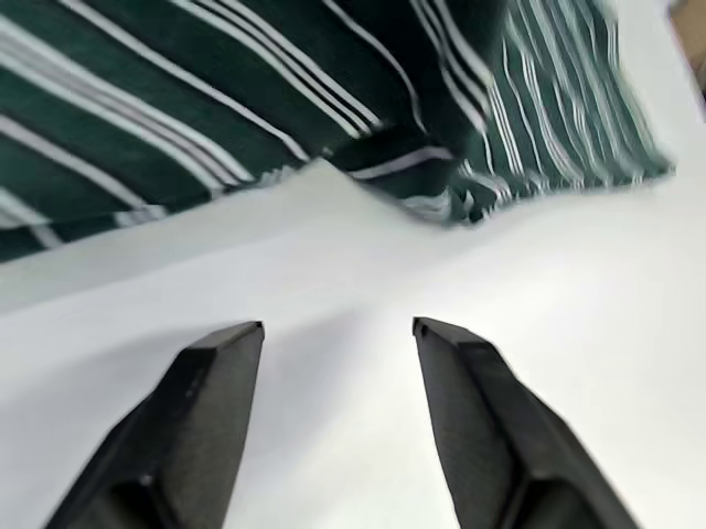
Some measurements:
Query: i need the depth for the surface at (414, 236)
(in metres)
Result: 0.158 metres
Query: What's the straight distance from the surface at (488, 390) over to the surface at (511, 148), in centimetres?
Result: 18.2 centimetres
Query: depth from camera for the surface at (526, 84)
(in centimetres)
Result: 21.3 centimetres
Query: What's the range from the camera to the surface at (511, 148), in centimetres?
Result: 19.8 centimetres
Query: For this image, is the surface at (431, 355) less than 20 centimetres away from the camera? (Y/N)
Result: Y
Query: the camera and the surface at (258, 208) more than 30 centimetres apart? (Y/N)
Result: N
